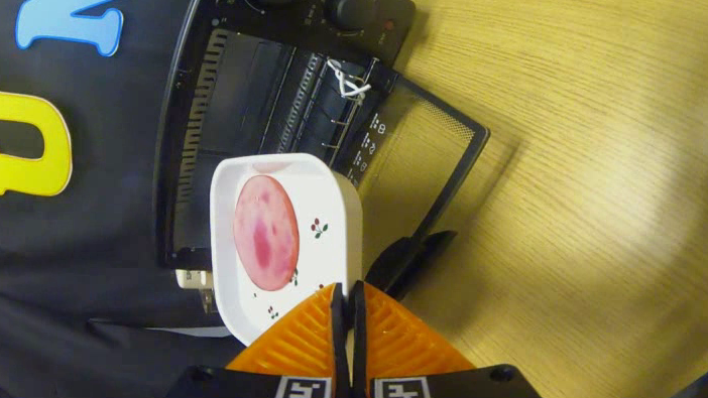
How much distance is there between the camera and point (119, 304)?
0.865 meters

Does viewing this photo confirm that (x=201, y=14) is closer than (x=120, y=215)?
Yes

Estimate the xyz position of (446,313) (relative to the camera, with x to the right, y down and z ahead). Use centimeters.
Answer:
(7.1, 10.5, 23.8)

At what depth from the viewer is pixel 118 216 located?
72.1 cm

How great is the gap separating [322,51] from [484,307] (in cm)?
24.4

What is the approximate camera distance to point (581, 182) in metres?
0.154

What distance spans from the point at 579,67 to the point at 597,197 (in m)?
0.087

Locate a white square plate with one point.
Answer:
(326, 200)

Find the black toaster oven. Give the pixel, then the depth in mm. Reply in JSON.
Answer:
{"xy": [307, 1], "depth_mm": 185}

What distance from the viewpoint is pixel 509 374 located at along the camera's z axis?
6.8cm

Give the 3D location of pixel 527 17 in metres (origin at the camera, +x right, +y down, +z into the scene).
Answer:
(0.116, -0.132, 0.163)

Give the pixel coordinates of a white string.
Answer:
(348, 82)

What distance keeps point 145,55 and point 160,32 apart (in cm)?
6.6

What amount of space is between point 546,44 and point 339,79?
0.152 meters

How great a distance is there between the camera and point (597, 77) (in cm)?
13.6

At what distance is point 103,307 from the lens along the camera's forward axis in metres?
0.840

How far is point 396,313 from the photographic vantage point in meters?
0.120

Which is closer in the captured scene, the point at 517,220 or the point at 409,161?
the point at 517,220

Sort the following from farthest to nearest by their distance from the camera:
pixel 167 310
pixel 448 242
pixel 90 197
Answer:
pixel 167 310
pixel 90 197
pixel 448 242

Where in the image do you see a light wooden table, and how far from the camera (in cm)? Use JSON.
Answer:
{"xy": [610, 87], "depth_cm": 13.1}

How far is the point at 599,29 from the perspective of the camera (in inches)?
4.96
